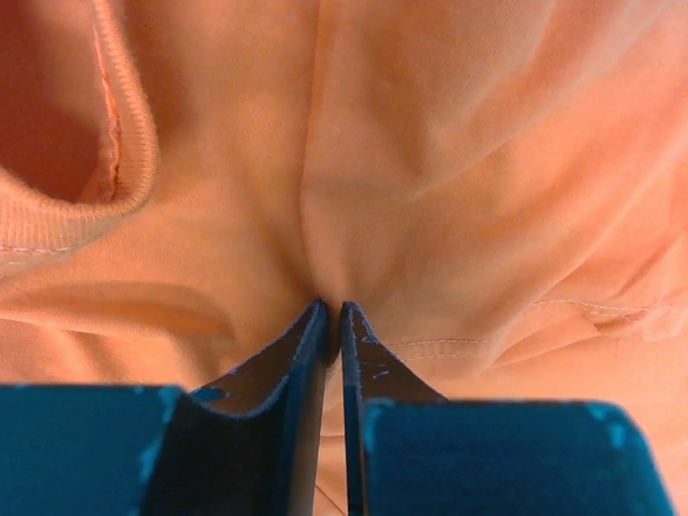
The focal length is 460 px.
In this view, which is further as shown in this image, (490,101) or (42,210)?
(490,101)

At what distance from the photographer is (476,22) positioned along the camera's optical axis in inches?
4.33

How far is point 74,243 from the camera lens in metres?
0.086

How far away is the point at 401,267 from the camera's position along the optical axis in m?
0.145

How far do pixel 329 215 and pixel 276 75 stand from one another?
0.039 metres

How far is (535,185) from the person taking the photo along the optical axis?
14.4cm

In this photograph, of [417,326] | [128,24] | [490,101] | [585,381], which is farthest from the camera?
[585,381]

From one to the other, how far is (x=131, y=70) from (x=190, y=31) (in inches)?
1.14

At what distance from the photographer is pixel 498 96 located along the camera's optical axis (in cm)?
12.2

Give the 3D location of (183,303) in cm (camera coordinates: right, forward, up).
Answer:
(-4.9, 14.0, -1.4)

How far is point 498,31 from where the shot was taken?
0.367 feet

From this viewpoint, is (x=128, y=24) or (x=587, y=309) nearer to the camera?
(x=128, y=24)

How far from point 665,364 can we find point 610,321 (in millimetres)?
48

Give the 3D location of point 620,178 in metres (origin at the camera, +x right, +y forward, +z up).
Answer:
(0.090, 0.147, 0.026)

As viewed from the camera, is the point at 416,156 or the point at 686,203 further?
the point at 686,203

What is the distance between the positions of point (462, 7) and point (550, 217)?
0.072 meters

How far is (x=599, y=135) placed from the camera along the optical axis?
0.141m

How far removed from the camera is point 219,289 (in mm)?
141

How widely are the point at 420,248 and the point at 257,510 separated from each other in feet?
0.315

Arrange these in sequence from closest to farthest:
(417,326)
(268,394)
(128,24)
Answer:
(268,394)
(128,24)
(417,326)

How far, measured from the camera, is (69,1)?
0.099 m

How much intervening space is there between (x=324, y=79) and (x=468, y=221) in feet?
0.201

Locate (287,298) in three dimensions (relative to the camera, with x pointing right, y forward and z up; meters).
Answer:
(-0.018, 0.147, -0.013)
